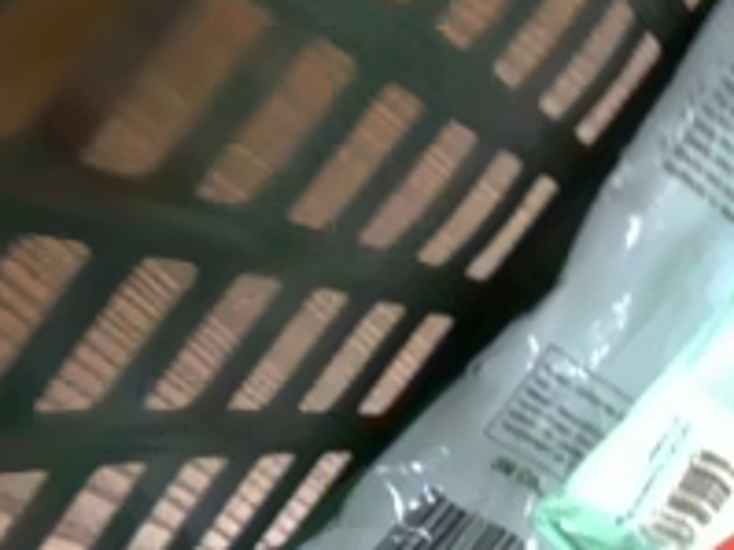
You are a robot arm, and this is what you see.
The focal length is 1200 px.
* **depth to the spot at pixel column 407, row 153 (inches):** 7.8
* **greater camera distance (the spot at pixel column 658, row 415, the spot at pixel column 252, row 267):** spot at pixel column 658, row 415
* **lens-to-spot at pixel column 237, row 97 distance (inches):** 6.1
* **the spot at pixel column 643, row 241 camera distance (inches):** 9.2
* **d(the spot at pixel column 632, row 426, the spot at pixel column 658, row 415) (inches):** 0.2
